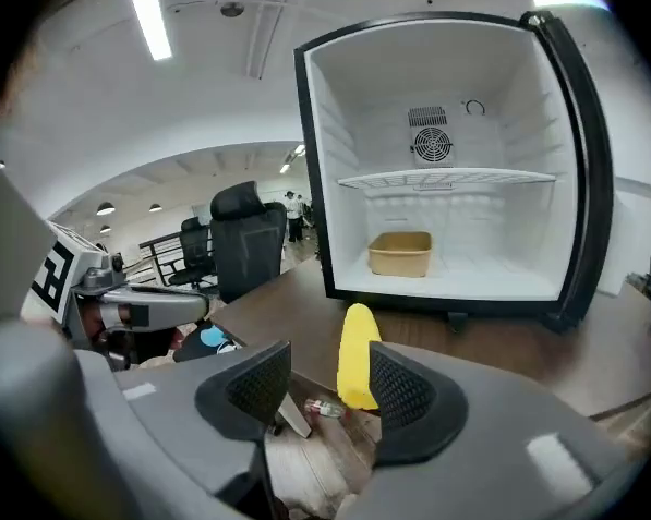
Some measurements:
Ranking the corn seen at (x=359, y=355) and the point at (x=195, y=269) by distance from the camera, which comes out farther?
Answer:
point at (x=195, y=269)
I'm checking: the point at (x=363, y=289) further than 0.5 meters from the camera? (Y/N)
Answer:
N
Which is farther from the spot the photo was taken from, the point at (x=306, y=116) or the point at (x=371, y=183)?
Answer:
point at (x=371, y=183)
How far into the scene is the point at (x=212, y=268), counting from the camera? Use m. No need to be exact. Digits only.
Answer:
2.18
